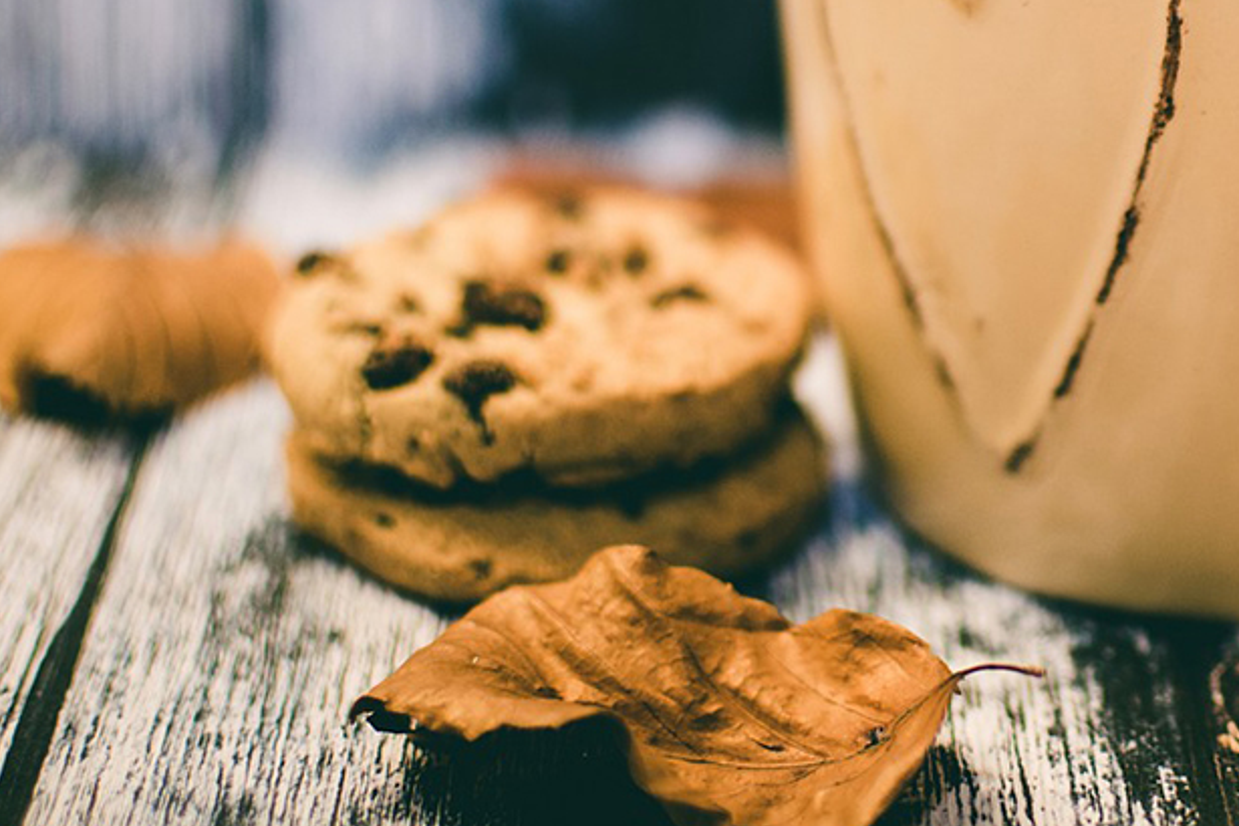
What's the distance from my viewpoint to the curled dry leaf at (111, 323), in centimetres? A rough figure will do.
32 centimetres, roughly.

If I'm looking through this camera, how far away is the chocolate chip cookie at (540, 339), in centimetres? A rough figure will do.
Maybe 29 centimetres.

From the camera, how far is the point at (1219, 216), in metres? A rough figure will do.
It's 0.27 metres away.

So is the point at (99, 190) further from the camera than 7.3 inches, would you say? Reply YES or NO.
YES

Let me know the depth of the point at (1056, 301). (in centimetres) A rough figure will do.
Close to 28 centimetres.

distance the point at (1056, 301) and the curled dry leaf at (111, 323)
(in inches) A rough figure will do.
Approximately 4 inches.

